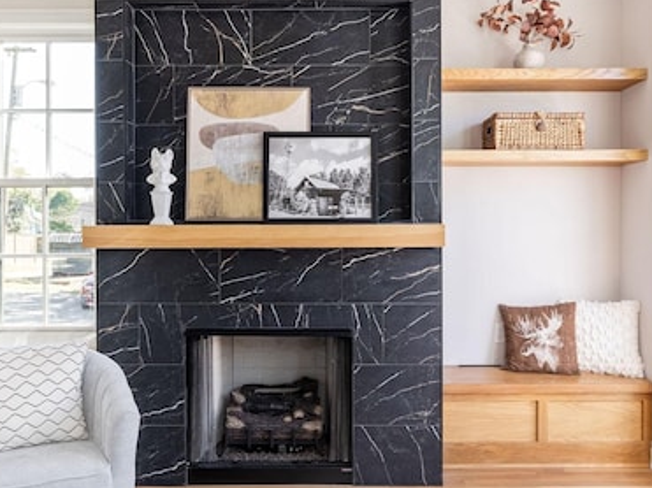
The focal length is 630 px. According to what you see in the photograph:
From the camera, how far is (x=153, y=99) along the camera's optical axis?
3187 millimetres

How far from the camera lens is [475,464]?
325cm

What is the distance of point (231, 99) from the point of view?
3151mm

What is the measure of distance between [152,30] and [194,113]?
48cm

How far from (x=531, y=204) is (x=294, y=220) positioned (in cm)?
142

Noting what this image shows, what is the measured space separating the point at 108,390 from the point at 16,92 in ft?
7.37

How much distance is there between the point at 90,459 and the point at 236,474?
101cm

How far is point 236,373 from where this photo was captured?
3368mm

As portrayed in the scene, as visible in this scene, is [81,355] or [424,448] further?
[424,448]

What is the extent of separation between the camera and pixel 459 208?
3.57m

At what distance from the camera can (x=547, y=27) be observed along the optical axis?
331cm

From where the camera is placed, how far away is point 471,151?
3.22 meters

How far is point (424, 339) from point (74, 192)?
222 cm

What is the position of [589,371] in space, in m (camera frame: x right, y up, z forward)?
(1.42, -0.68, 3.37)

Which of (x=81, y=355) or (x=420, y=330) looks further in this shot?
(x=420, y=330)

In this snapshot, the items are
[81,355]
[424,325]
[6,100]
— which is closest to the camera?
[81,355]

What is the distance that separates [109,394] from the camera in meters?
2.34

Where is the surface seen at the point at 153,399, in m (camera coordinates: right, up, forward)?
(-0.84, -0.75, 3.09)

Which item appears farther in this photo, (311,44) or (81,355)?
(311,44)

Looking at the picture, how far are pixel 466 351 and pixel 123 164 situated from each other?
2.12 m

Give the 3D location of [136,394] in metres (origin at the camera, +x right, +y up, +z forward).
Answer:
(-0.92, -0.73, 3.09)

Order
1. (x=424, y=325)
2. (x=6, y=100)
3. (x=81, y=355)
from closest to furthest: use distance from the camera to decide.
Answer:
1. (x=81, y=355)
2. (x=424, y=325)
3. (x=6, y=100)

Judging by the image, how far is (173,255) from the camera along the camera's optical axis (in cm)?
308
